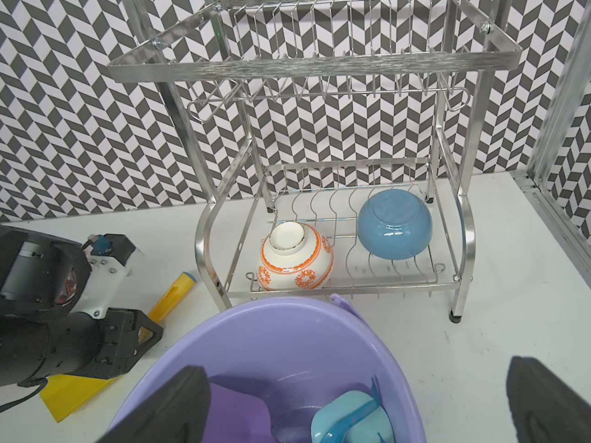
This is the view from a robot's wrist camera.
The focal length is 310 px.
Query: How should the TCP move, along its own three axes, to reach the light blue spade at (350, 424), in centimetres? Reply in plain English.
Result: Shift 0.7 centimetres to the right, 18.2 centimetres down and 8.8 centimetres forward.
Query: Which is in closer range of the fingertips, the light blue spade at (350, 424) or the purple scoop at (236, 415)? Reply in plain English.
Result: I'd say the light blue spade.
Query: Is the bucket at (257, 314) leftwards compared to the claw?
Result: Yes.
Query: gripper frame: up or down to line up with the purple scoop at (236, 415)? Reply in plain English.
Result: In the gripper frame, pointing straight at the purple scoop at (236, 415) requires the gripper to move down.
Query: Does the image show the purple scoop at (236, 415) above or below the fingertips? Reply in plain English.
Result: In the image, the purple scoop at (236, 415) is below the fingertips.
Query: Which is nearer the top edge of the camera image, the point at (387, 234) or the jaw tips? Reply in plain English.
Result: The point at (387, 234) is nearer the top of the camera image than the jaw tips.
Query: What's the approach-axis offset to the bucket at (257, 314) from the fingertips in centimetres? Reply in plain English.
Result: Close to 13.3 centimetres.
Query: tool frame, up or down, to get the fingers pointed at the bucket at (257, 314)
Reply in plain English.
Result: In the gripper's own frame, pointing straight at the bucket at (257, 314) requires the gripper to move down.
